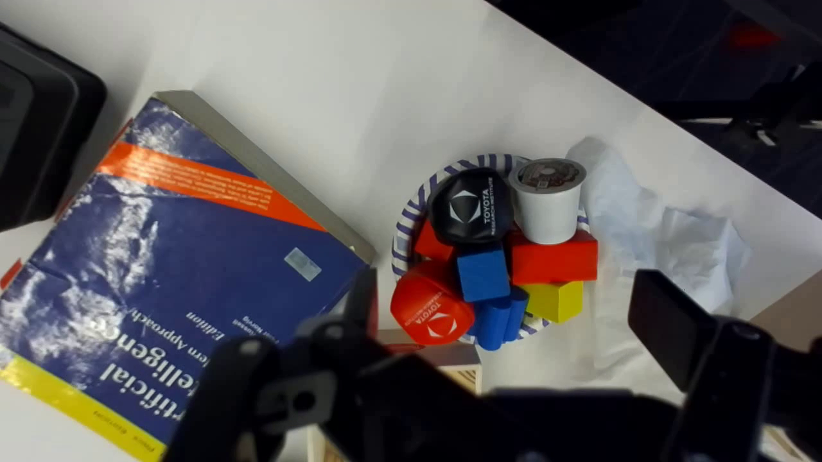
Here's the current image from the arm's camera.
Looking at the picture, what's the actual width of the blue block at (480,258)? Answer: 0.031 m.
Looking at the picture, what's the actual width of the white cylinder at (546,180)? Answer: 0.042 m.
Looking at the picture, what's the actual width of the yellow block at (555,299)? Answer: 0.039 m.
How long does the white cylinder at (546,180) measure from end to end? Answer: 0.061 m.
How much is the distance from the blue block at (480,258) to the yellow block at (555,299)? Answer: 0.073 m.
